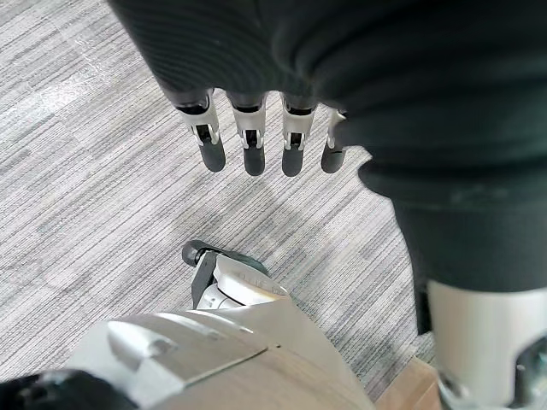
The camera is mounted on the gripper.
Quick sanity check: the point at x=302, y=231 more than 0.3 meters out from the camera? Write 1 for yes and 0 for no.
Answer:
1
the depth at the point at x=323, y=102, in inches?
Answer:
~2.7 inches
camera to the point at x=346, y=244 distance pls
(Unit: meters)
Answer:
~0.573 meters
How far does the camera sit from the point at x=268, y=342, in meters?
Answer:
~0.164 meters
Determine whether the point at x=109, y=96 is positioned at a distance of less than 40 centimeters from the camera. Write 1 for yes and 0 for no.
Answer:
0
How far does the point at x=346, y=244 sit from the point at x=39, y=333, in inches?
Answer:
~23.9 inches
